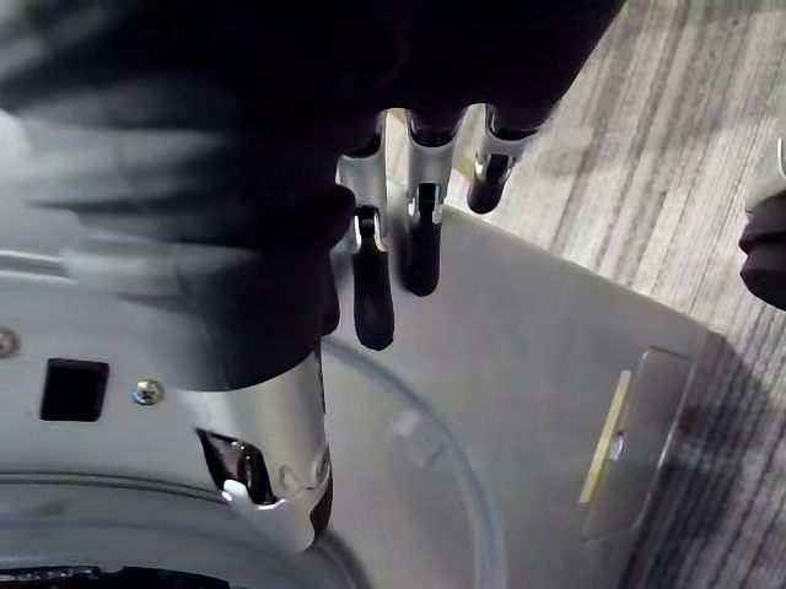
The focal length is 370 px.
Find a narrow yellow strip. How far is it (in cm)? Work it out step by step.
Pixel: (620, 395)
Opposite edges: (585, 504), (629, 371)
Size in the image = sqrt((629 - 585)^2 + (504 - 371)^2) = 140 px
Physical size: about 12.9 cm
Depth = focal length * physical size / size in the image = 370 * 12.9 / 140 = 34.1 cm
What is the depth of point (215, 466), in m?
0.072
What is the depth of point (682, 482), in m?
0.480
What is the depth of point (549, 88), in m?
0.071
